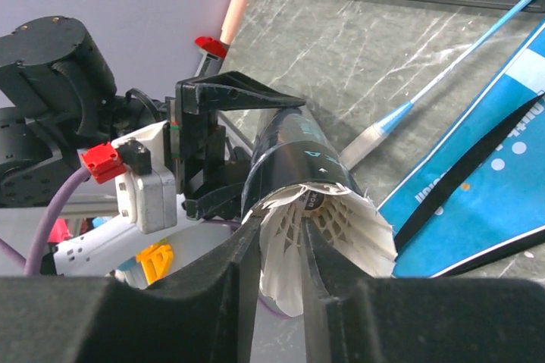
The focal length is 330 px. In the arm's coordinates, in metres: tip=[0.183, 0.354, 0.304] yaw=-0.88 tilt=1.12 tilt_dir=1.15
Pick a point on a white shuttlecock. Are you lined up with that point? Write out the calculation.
White shuttlecock: at (355, 229)
Spot straight below the gripper: (463, 209)
Gap right in the picture ≈ 0.013 m (measured parallel to the ground, though from here the point appears left of the landing spot)
Gap up in the picture ≈ -0.004 m
Picture right, in the arm's axes = (cos(yaw), sin(yaw)) = (cos(-0.88), sin(-0.88)) = (0.637, -0.771)
Picture up, in the arm's axes = (-sin(yaw), cos(yaw)) = (0.771, 0.637)
Move = gap right × picture right + gap up × picture up = 0.013 × (0.637, -0.771) + (-0.004) × (0.771, 0.637) = (0.005, -0.013) m
New position = tip + move = (0.183, 0.354) + (0.005, -0.013) = (0.188, 0.341) m
Distance to move = √(0.005² + (-0.013)²) = 0.014 m
Lined up (within 0.02 m)? 0.014 < 0.02, so yes
